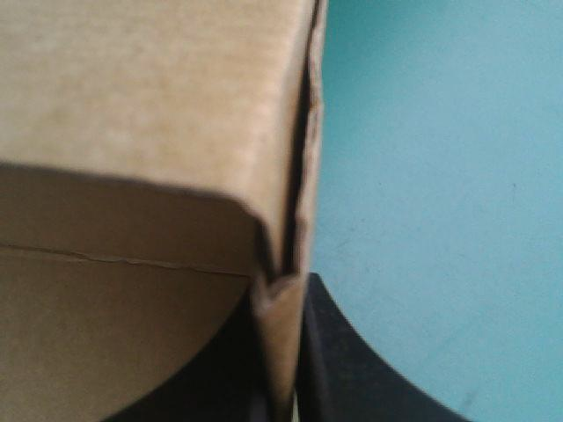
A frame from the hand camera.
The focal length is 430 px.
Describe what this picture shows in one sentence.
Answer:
A blurry close-up shows part of a brown cardboard box beside a plain blue-green surface, with a dark area near the bottom centre.
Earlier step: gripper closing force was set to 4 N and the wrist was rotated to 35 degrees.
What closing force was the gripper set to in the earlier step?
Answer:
The gripper's closing force was set to 4 N.
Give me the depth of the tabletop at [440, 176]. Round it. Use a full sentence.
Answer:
From the lens, the tabletop at [440, 176] is about 12 in away.
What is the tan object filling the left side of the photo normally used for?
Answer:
It is normally used for storing, packing or shipping things.
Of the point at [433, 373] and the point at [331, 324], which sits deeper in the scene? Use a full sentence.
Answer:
Of the two, the point at [433, 373] and the point at [331, 324], the farther is the point at [433, 373].
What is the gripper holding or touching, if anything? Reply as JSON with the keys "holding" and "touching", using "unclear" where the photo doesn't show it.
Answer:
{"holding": "unclear", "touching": "unclear"}
